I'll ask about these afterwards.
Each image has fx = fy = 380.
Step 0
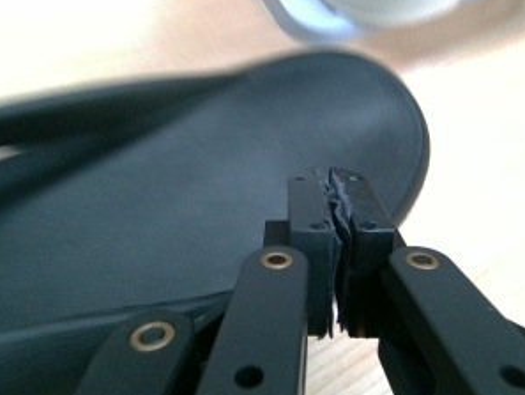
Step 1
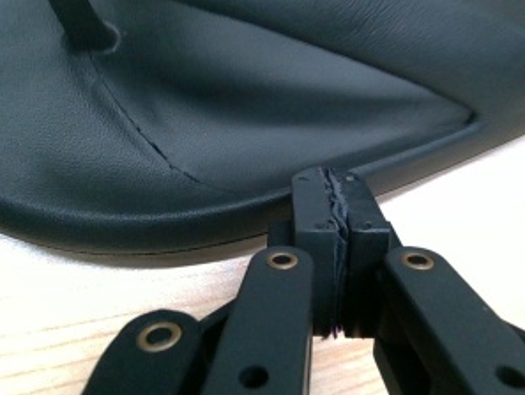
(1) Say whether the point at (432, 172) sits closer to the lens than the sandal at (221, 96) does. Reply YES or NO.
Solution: NO
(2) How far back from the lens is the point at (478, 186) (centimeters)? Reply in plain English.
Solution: I'd estimate 14.7 cm.
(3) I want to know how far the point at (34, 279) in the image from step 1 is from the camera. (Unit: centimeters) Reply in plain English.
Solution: The depth is 11.4 cm.
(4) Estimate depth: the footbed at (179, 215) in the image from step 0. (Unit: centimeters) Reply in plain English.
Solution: Estimated at 13.3 cm.
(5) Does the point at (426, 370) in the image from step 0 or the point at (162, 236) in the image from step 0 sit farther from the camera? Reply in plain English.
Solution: That's the point at (162, 236) in the image from step 0.
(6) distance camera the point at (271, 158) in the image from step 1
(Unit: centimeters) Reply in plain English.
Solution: The point at (271, 158) in the image from step 1 sits about 11.4 cm away.
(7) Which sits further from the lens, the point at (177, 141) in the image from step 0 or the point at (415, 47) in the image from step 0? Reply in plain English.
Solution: Probably the point at (415, 47) in the image from step 0.
